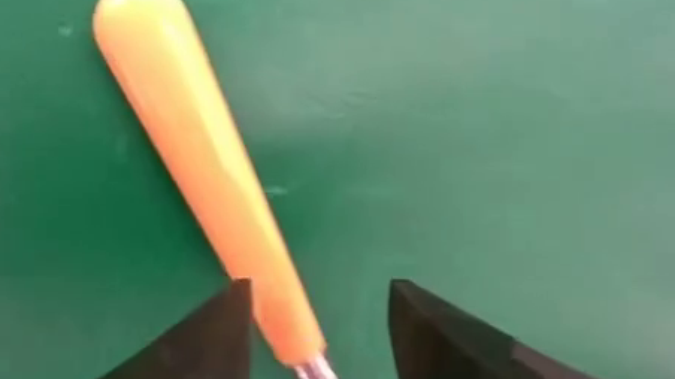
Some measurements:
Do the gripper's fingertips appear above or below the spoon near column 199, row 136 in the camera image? In the camera image, the gripper's fingertips are below the spoon near column 199, row 136.
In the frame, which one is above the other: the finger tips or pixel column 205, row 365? The finger tips appear above pixel column 205, row 365 in the frame.
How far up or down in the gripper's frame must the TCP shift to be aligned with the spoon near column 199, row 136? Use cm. You'd move 3.4 cm up.
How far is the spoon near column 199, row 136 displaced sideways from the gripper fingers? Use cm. Maybe 2.9 cm left.
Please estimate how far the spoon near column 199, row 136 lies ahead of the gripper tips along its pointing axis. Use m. Approximately 0.017 m.
